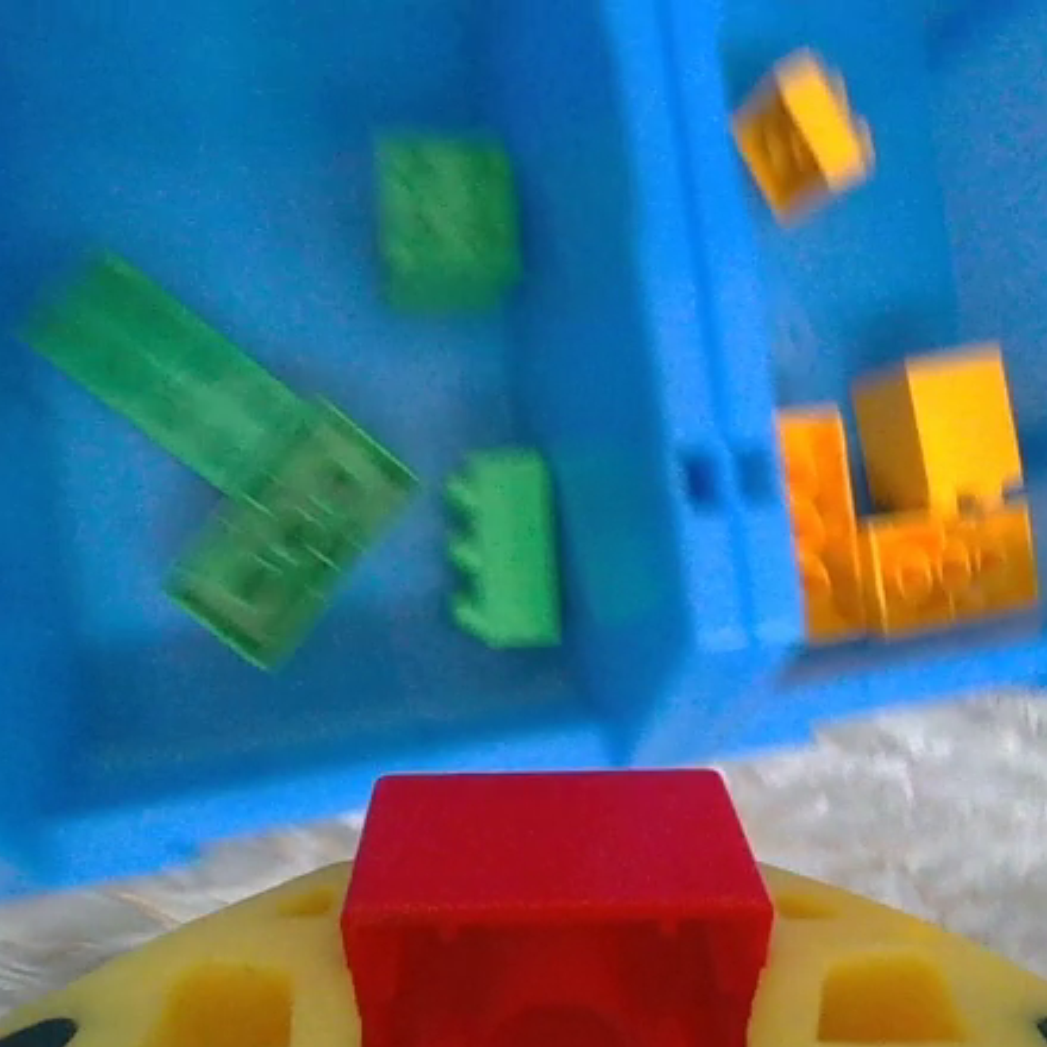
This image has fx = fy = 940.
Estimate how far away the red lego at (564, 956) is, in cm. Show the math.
True span: about 2.8 cm
Edge pixels: (346, 956), (765, 956)
Span in the image = 765 - 346 = 419 px
Distance from the camera = focal length * true span / span in the image = 940 * 2.8 / 419 = 6.3 cm
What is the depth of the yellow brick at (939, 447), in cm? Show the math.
True span: about 4.5 cm
Edge pixels: (925, 357), (950, 512)
Span in the image = sqrt((950 - 925)^2 + (512 - 357)^2) = 157 px
Distance from the camera = focal length * true span / span in the image = 940 * 4.5 / 157 = 26.9 cm
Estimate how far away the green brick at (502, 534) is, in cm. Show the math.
True span: about 5.0 cm
Edge pixels: (498, 450), (508, 645)
Span in the image = sqrt((508 - 498)^2 + (645 - 450)^2) = 195 px
Distance from the camera = focal length * true span / span in the image = 940 * 5.0 / 195 = 24.1 cm
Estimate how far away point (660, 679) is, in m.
0.189
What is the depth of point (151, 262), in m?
0.252
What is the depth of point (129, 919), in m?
0.253
